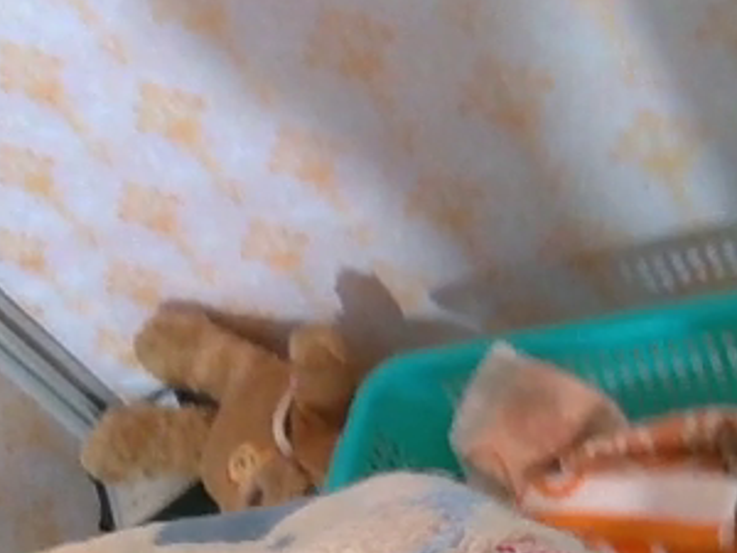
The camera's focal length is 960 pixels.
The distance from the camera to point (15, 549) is 82.4 cm.
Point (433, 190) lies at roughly 62.7 cm from the camera.
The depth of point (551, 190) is 60.2 cm.
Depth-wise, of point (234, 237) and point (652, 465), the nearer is point (652, 465).
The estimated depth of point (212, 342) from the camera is 75.1 cm.
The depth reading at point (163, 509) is 76.1 cm.
